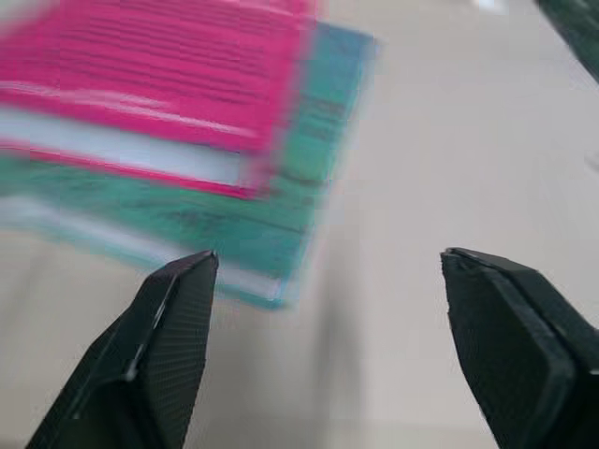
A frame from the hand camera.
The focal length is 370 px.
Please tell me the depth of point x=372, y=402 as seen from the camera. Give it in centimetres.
The distance between the lens and point x=372, y=402 is 13.6 cm.

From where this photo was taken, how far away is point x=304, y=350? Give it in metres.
Relative to the camera, point x=304, y=350 sits at a depth of 0.146 m.

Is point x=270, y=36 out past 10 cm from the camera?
yes

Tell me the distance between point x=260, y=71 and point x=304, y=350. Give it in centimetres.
Point x=260, y=71 and point x=304, y=350 are 13.7 cm apart.

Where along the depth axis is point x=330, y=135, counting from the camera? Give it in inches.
Along the camera's viewing axis, point x=330, y=135 is 8.0 in out.

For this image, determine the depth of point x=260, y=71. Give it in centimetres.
From the viewpoint of this photo, point x=260, y=71 is 18.8 cm away.

